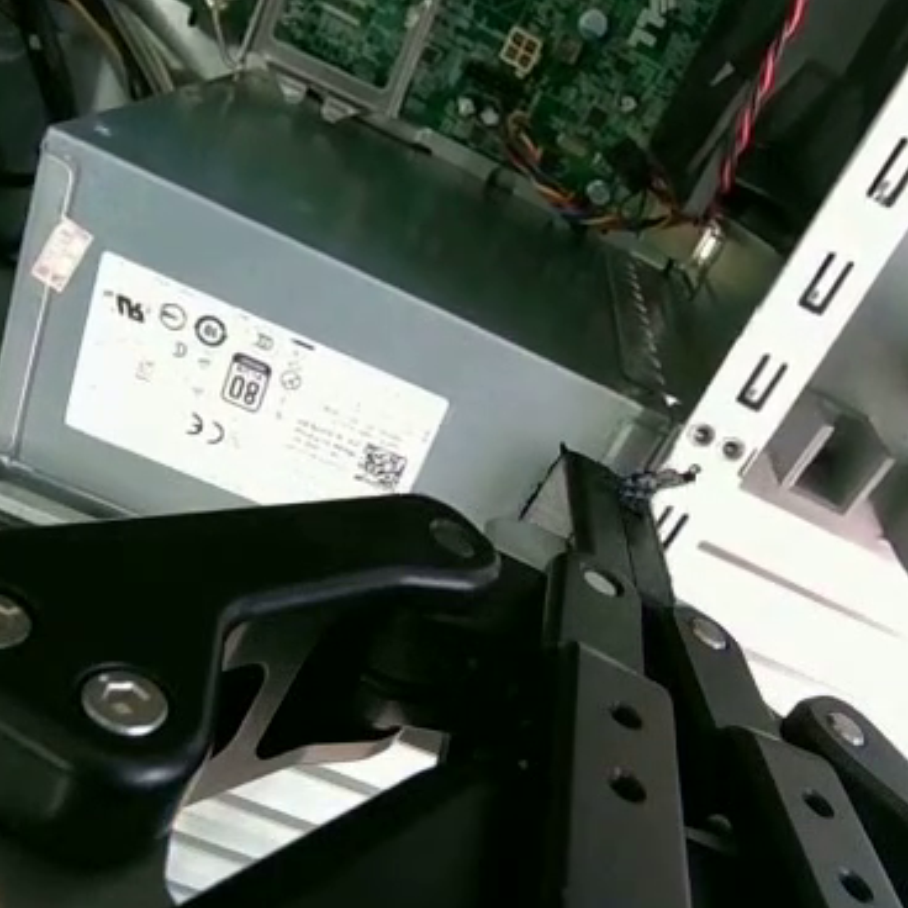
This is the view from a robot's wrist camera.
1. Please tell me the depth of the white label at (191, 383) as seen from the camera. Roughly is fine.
8 inches
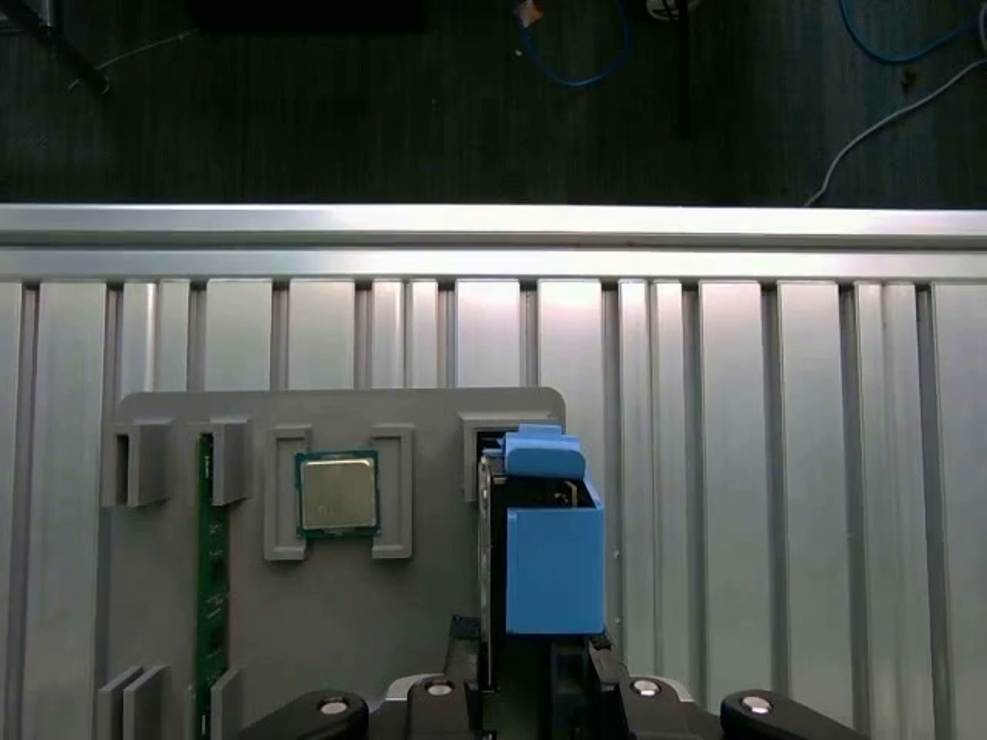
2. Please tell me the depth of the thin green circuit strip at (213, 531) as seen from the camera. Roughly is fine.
10 inches
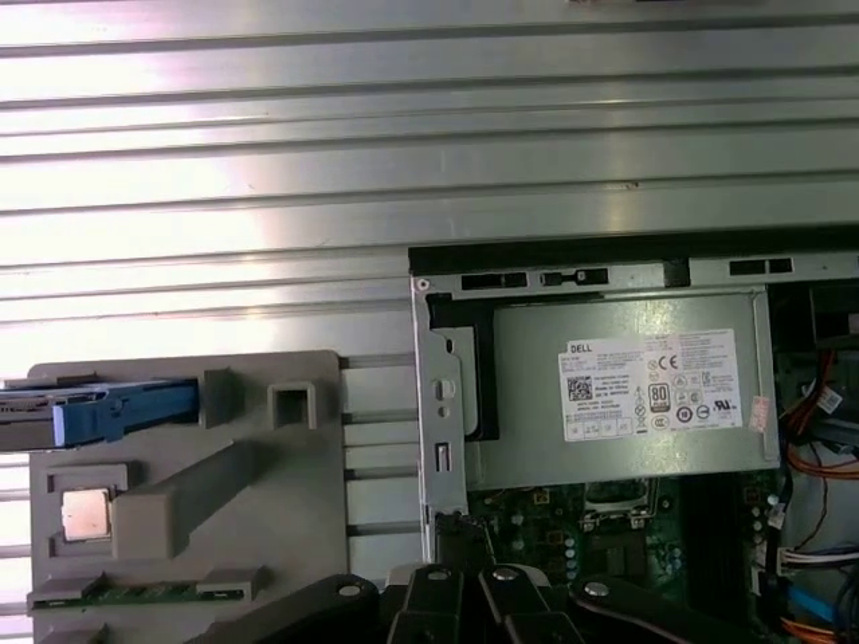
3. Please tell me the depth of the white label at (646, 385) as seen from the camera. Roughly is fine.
9 inches
